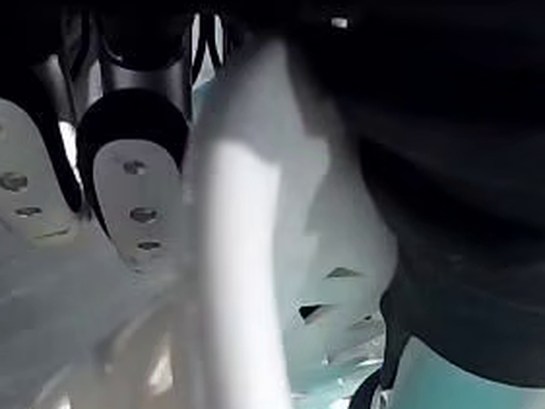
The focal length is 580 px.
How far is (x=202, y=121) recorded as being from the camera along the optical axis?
0.219ft

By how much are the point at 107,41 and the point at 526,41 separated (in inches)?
2.35

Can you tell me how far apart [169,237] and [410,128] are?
0.196 feet

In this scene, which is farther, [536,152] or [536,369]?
[536,369]

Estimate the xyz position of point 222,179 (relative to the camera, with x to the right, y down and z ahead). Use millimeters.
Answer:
(-5, -2, 62)

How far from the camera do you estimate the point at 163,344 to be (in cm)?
6.5

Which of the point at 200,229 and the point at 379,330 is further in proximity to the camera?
the point at 379,330

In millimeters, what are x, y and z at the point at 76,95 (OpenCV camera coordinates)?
(-36, -19, 111)

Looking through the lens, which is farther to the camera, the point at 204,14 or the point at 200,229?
the point at 204,14

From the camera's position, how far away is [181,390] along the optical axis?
0.192ft

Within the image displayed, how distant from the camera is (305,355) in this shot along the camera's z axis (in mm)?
103

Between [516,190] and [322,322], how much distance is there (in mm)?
44

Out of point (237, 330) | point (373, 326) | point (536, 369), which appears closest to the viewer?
point (237, 330)

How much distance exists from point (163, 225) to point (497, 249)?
0.062 m

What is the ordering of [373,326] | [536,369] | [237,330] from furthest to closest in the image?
1. [373,326]
2. [536,369]
3. [237,330]

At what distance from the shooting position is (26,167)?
0.103m

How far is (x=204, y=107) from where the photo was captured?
0.068m

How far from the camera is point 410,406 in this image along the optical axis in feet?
0.312

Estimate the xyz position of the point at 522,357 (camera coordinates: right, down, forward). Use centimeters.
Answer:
(3.4, 2.1, 7.7)

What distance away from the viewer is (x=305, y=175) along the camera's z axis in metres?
0.067

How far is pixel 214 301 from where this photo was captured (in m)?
0.057

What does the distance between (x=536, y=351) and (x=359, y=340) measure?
1.33 inches

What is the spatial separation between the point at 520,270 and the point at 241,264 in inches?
1.26
